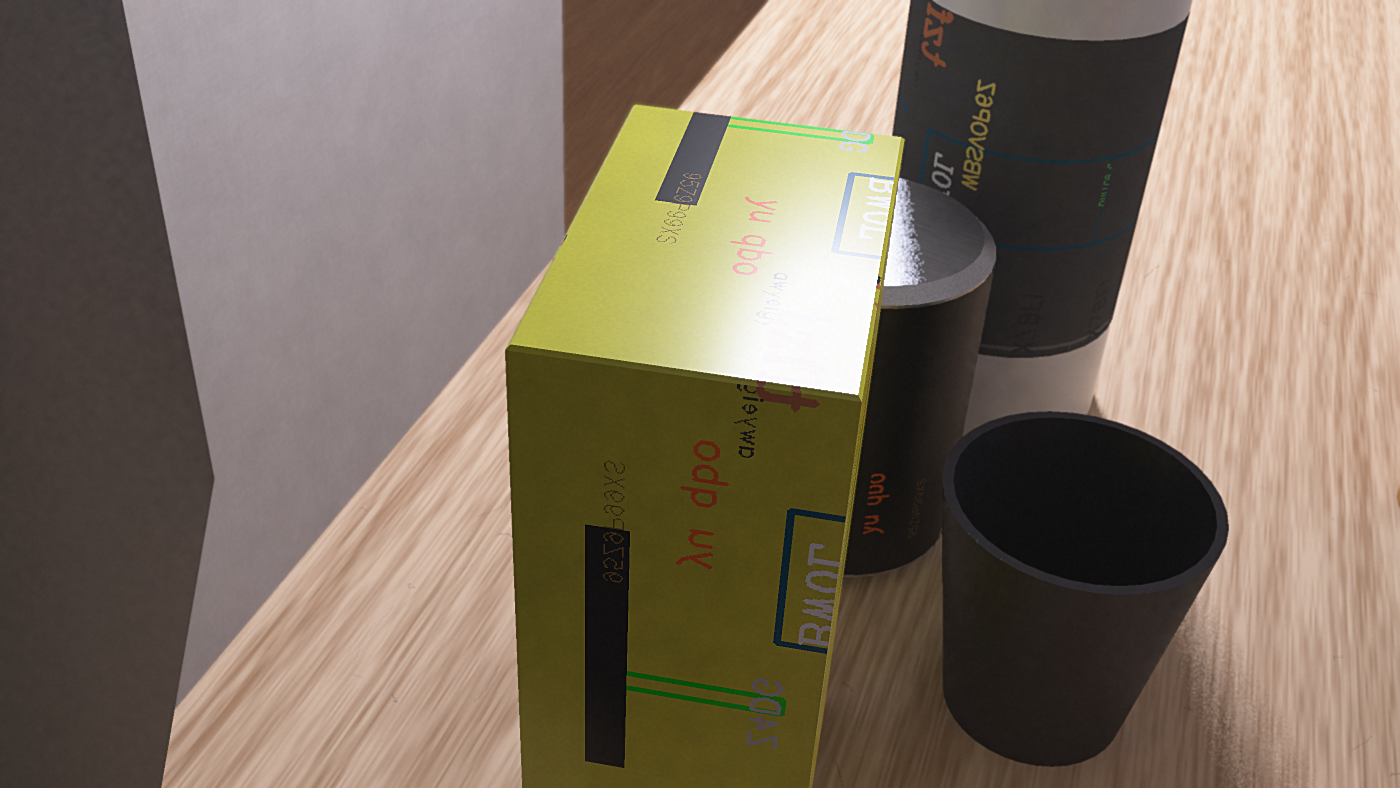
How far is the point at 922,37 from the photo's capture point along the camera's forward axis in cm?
46.6

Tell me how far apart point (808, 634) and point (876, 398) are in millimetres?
157

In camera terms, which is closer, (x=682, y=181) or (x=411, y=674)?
(x=682, y=181)

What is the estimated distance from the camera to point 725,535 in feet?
0.866

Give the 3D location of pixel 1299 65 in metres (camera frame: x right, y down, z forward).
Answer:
(0.338, -0.185, 0.826)

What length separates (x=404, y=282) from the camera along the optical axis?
43.58 inches

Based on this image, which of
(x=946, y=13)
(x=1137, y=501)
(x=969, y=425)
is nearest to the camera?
(x=1137, y=501)

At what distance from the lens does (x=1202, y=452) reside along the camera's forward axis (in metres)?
0.531

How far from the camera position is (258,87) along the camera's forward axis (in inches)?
34.01

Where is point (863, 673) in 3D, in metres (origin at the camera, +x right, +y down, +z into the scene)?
(0.049, 0.083, 0.436)

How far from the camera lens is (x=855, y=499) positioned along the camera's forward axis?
0.444m

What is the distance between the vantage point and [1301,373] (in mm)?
575

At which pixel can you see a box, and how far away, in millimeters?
(694, 451), 254 millimeters

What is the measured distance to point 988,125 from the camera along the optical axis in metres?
0.458

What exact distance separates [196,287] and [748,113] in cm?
34.4

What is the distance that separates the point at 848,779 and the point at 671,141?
0.190m

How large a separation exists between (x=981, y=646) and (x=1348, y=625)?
5.83 inches

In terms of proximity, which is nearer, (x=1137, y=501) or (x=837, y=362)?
(x=837, y=362)
